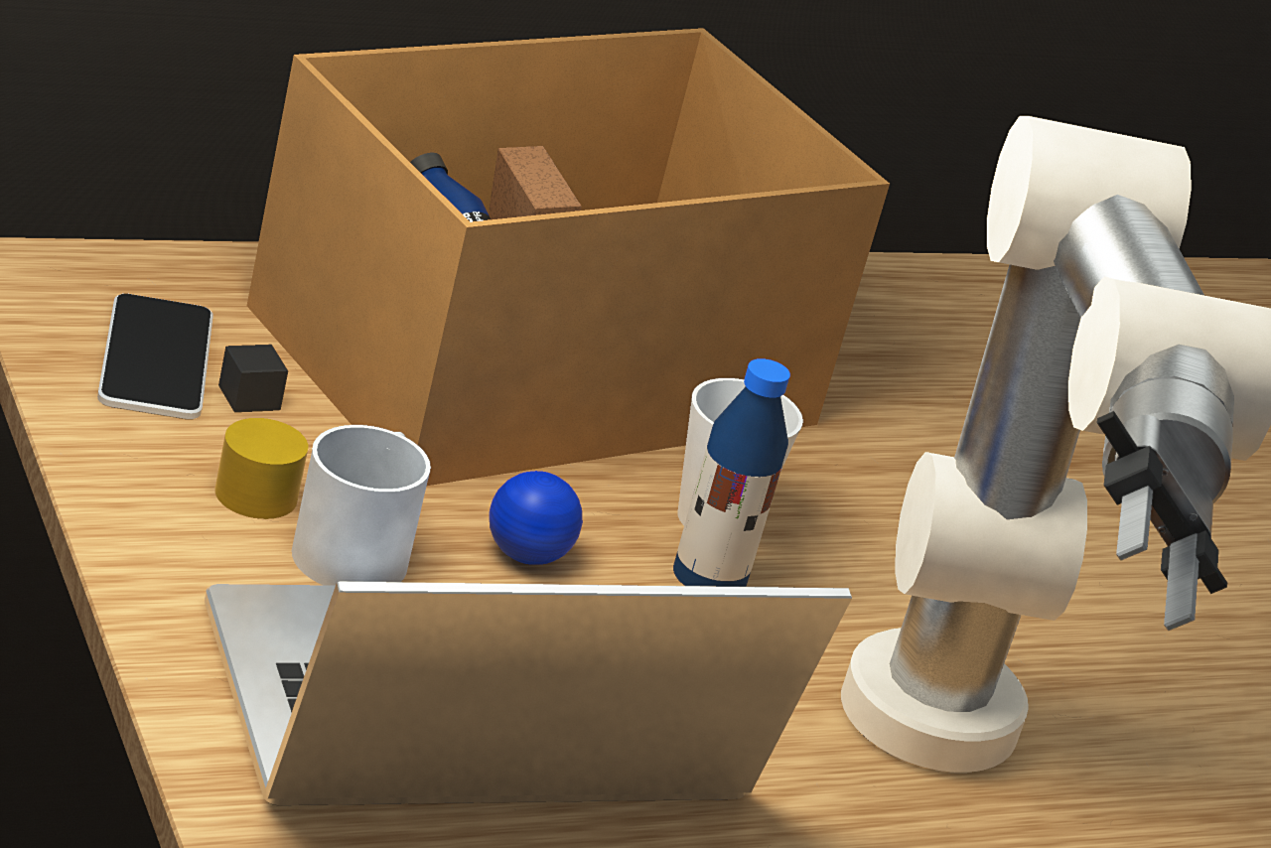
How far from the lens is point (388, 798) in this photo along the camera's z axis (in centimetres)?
198.4

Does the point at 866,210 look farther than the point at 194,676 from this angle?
Yes

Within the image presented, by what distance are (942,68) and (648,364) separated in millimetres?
756

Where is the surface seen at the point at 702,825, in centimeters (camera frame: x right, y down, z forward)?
(4.3, 26.0, 204.3)

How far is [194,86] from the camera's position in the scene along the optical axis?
2.731 m

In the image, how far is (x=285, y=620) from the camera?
2.110m

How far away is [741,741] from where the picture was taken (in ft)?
6.640

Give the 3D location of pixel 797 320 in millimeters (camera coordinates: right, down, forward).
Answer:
(125, -80, 2434)

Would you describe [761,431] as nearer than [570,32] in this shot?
Yes

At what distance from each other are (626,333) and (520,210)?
151mm

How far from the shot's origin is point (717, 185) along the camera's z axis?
2576 mm

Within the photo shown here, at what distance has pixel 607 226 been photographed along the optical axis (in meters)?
2.266

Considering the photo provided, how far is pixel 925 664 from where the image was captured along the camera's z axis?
2.143 meters

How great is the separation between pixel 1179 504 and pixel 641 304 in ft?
2.005

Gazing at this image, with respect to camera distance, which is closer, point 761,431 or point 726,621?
point 726,621

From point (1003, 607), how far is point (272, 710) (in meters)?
0.490

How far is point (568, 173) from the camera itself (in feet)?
8.445
